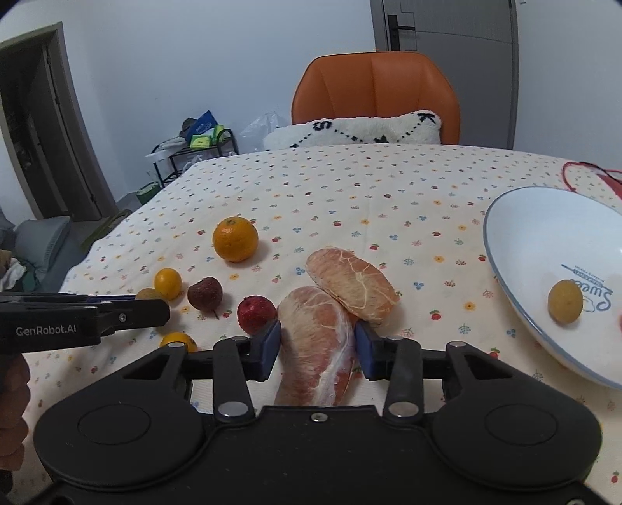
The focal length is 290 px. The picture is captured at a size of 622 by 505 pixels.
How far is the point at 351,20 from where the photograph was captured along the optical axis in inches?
49.17

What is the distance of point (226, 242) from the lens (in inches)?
8.88

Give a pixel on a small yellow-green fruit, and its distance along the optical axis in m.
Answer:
[565,302], 0.129 m

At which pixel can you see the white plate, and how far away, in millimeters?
(544,232), 197 millimeters

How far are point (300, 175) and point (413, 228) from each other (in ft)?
0.599

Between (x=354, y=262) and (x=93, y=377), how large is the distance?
0.707 ft

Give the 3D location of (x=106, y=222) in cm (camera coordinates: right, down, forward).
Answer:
(-199.8, -31.7, 216.8)

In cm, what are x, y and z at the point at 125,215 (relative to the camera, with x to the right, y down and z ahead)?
(-173.1, -36.5, 215.5)

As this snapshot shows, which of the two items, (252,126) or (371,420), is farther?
(252,126)

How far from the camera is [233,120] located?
1.788 m

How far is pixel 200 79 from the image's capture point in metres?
1.605

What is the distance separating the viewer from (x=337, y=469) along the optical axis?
4.0cm

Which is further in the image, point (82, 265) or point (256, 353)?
point (82, 265)

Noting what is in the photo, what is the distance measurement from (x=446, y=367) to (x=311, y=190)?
10.80 inches

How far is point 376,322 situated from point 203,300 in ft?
0.388

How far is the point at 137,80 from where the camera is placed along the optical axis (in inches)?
63.60

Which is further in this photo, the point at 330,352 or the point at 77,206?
the point at 77,206

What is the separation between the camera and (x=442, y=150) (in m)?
0.393

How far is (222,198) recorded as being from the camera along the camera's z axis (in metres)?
0.349
